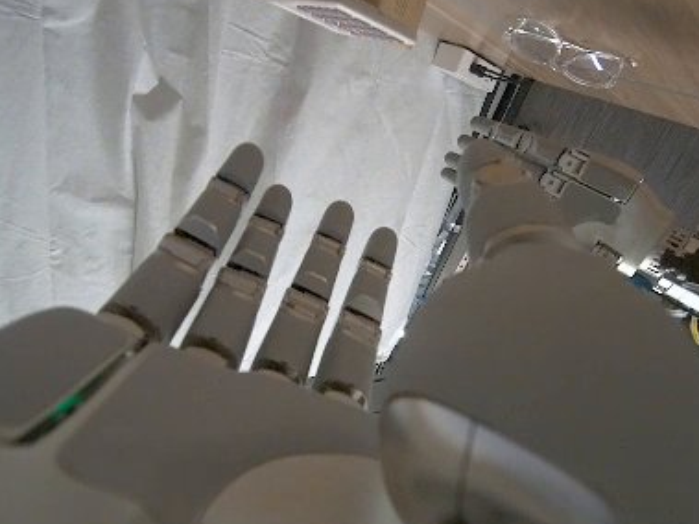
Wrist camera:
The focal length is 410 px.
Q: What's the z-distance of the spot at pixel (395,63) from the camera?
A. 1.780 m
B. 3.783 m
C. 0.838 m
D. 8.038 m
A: C
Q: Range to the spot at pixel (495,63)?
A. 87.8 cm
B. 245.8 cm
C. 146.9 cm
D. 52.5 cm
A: A
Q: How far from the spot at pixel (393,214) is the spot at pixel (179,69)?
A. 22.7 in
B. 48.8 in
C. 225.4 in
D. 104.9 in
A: A
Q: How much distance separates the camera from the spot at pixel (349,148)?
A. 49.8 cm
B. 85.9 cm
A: B
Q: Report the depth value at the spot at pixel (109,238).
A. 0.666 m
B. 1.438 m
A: A
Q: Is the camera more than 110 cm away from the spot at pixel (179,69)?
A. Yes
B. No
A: B
